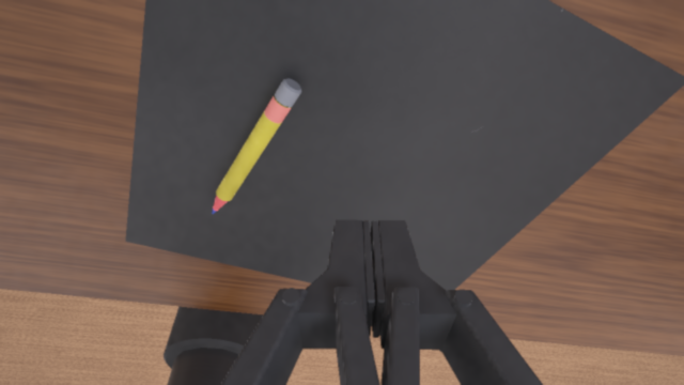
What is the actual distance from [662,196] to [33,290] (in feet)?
1.52

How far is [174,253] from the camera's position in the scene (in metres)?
0.28

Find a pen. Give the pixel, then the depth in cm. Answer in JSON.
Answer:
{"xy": [258, 140], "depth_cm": 19.8}

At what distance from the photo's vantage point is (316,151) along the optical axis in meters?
0.22

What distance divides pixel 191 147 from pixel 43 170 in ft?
0.30

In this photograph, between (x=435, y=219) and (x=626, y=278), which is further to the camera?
(x=626, y=278)

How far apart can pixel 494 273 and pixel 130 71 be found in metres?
0.28

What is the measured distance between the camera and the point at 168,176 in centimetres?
22.7

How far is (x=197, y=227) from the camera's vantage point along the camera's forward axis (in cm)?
25.7

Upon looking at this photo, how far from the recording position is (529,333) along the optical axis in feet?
1.22

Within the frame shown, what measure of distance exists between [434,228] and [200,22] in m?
0.19

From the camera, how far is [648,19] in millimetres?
172

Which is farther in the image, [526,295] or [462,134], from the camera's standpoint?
[526,295]

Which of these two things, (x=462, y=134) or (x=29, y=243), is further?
(x=29, y=243)

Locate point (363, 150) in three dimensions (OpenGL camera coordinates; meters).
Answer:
(0.012, 0.024, -0.217)

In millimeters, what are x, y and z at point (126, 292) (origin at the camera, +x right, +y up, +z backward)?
(-175, -81, -310)

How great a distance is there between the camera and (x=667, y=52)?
0.18 metres

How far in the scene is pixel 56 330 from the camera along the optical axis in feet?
6.38
